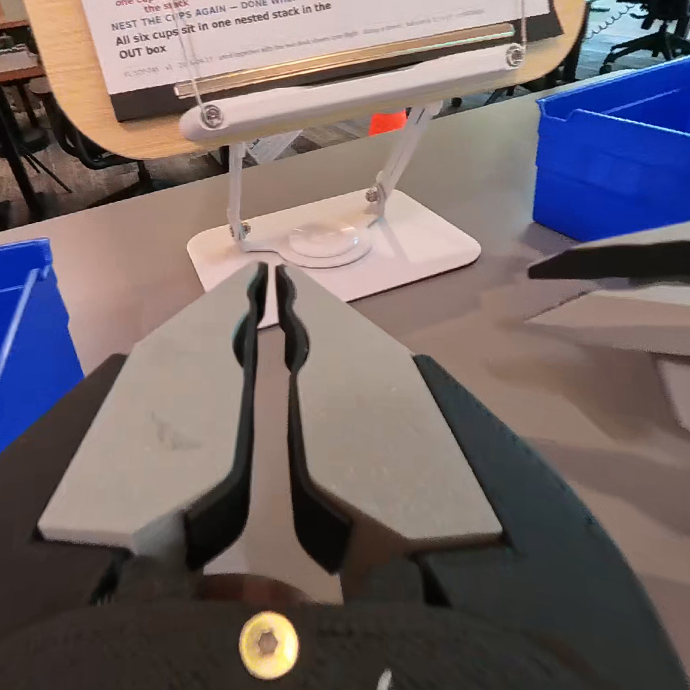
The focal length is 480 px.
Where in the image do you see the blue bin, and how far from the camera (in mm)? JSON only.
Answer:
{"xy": [633, 170], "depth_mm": 355}

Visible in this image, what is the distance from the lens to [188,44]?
0.787ft

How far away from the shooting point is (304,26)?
0.857 feet

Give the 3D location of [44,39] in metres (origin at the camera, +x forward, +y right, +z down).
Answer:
(0.215, -0.156, -0.158)

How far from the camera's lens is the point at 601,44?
3.988 metres

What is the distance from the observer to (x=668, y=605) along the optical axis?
0.718 ft

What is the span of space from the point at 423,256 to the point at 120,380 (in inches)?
13.66

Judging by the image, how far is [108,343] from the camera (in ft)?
1.095

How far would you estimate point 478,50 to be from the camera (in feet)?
0.946

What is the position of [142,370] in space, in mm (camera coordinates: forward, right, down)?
(87, -39, 4)

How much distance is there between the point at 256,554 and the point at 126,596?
7.16 inches

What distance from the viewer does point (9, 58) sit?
1780 millimetres

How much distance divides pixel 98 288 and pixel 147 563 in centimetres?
38.8

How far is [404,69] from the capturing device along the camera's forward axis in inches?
11.10
